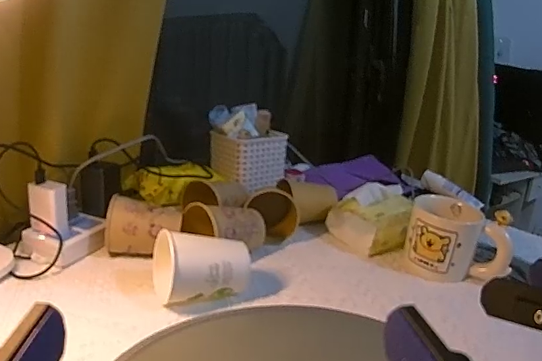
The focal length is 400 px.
> Fingers open to 10 centimeters. Is the white paper cup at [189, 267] narrow enough for them?
[a] No [b] Yes
[b]
> hey, quick one: which side does the white paper cup need to scoot toward to be centred horizontally in the picture?
[a] left [b] right
[b]
